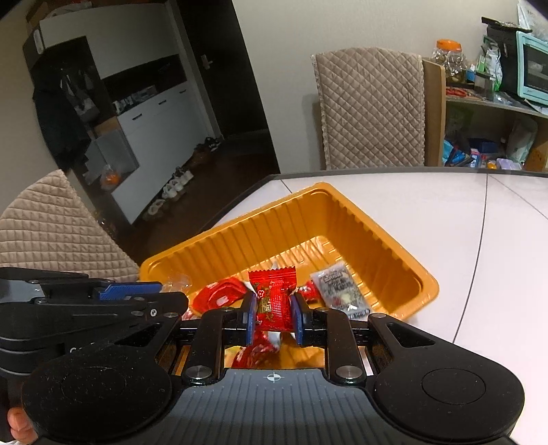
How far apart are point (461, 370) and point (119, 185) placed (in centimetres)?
216.8

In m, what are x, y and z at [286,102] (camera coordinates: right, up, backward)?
(0.064, 0.672, -1.160)

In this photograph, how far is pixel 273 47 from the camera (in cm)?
95.6

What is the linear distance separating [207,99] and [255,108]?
0.621 m

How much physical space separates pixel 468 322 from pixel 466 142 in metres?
1.098

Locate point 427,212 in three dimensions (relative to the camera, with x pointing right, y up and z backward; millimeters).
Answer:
(239, 38, -345)

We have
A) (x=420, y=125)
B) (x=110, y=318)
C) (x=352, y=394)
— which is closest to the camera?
(x=352, y=394)

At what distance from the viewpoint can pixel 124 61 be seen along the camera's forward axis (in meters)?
1.561

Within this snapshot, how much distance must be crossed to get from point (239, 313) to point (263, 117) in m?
2.932

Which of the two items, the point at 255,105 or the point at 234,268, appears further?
the point at 255,105

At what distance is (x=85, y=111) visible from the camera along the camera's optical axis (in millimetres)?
1448

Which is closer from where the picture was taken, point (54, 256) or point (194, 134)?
point (54, 256)

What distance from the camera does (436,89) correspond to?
0.636m

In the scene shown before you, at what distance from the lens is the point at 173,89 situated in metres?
2.213

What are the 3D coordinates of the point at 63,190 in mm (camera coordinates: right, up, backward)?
(-659, 145, -591)

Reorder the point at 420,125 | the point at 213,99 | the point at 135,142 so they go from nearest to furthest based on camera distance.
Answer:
1. the point at 420,125
2. the point at 135,142
3. the point at 213,99

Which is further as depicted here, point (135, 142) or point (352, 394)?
point (135, 142)

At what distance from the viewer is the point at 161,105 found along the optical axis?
6.853ft

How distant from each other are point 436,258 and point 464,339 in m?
0.118

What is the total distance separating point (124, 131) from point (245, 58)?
1.493 metres

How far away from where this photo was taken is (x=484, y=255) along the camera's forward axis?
26.0cm

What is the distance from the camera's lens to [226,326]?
0.092 meters

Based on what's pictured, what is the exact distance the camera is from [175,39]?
2.088m
